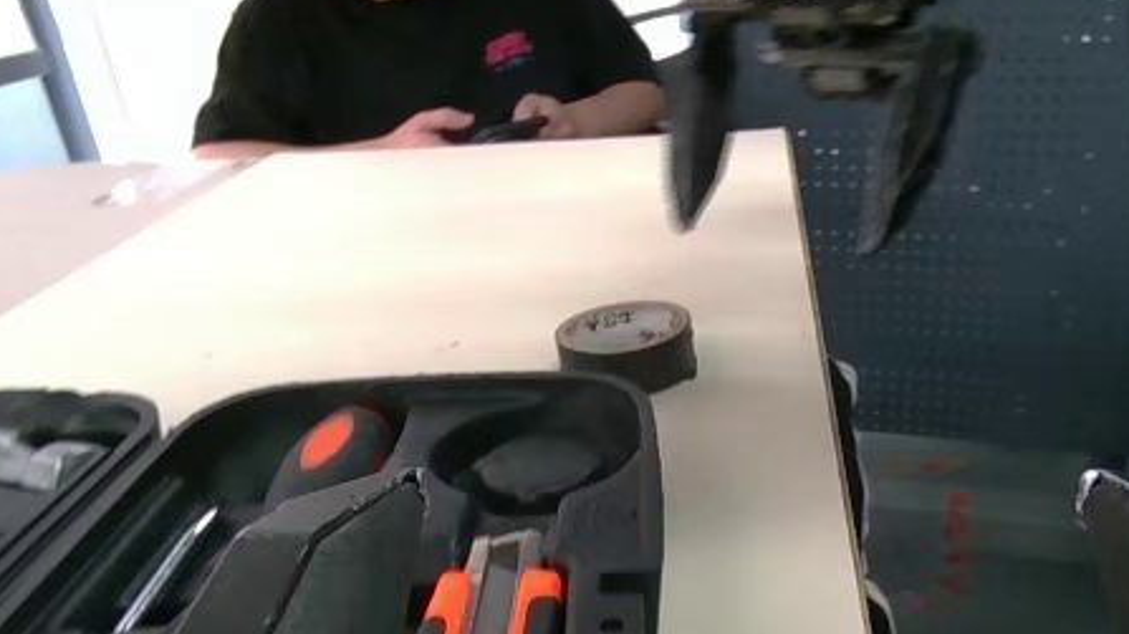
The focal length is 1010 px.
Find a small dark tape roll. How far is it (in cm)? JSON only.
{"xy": [640, 339], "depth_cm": 35.3}
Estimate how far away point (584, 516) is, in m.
0.244
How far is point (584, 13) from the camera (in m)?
1.184
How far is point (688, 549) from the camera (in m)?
0.269
